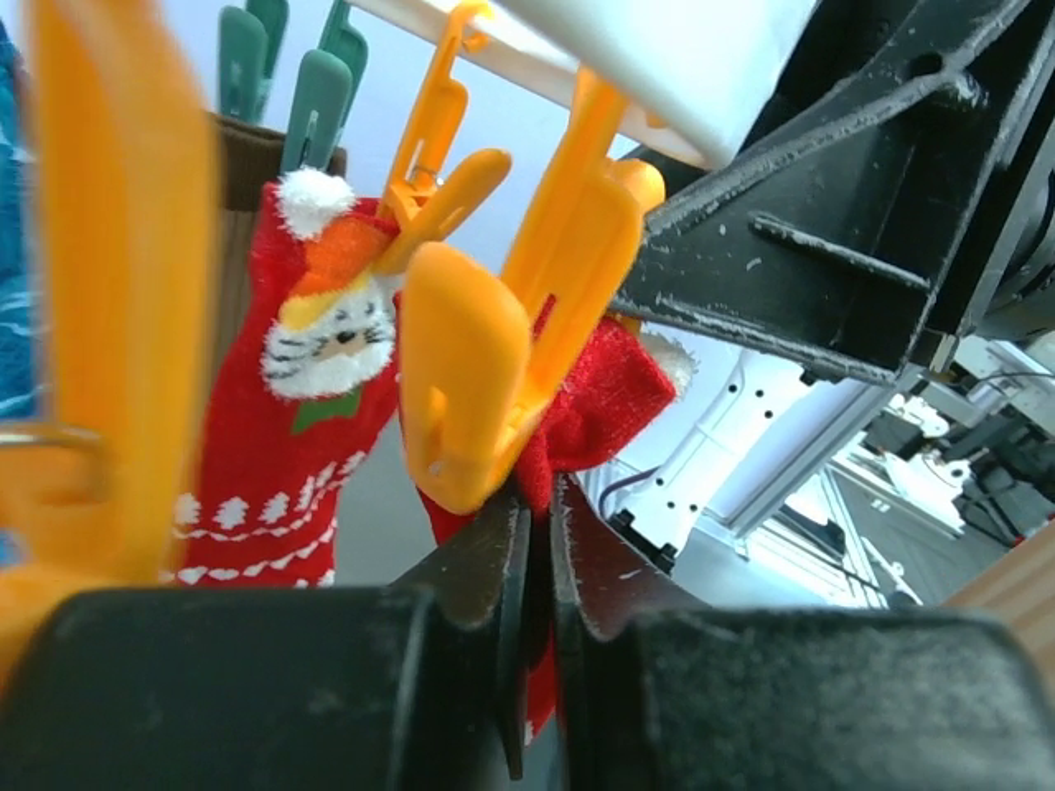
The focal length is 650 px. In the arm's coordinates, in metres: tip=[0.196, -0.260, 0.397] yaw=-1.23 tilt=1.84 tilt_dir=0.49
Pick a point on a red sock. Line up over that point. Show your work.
Red sock: at (610, 404)
Going straight down, the gripper lands at: (540, 479)
Error right in the picture ≈ 0.001 m
Error up in the picture ≈ -0.009 m, after correcting for the viewing angle (in raw pixels, the point is above the landing spot)
Picture right, in the arm's axes = (cos(yaw), sin(yaw)) = (cos(-1.23), sin(-1.23)) = (0.334, -0.942)
Picture up, in the arm's axes = (-sin(yaw), cos(yaw)) = (0.942, 0.334)
Move = error right × picture right + error up × picture up = 0.001 × (0.334, -0.942) + (-0.009) × (0.942, 0.334) = (-0.008, -0.004) m
Goal = tip + move = (0.196, -0.260) + (-0.008, -0.004) = (0.188, -0.264) m
Length of the move = √((-0.008)² + (-0.004)²) = 0.009 m
Lined up to begin with (within 0.02 m)? 0.009 < 0.02, so yes
